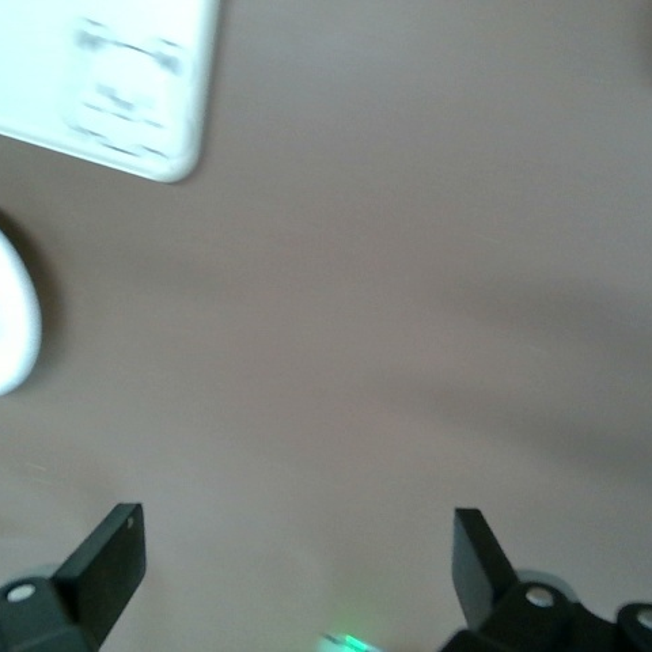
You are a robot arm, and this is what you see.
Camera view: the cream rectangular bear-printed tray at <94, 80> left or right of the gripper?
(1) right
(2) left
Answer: 2
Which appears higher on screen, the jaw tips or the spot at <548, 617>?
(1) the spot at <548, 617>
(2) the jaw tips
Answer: 2
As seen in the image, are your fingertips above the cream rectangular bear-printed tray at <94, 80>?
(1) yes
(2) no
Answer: 2
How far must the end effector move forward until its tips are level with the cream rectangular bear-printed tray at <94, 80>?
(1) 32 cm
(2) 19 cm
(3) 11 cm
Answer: 1
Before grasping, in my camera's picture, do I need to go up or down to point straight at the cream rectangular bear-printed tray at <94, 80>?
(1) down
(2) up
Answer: 2
